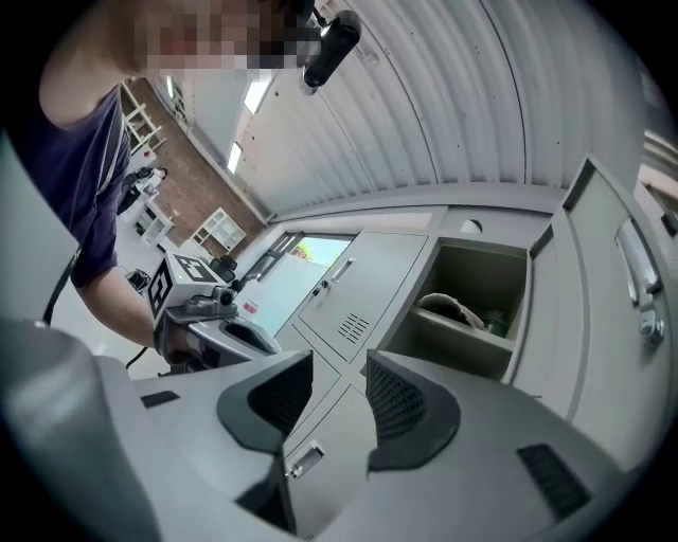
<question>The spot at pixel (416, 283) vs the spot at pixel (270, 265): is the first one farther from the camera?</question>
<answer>No</answer>
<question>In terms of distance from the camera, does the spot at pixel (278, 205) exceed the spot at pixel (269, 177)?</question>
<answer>Yes</answer>
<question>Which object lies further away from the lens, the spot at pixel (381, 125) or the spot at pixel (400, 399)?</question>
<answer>spot at pixel (381, 125)</answer>
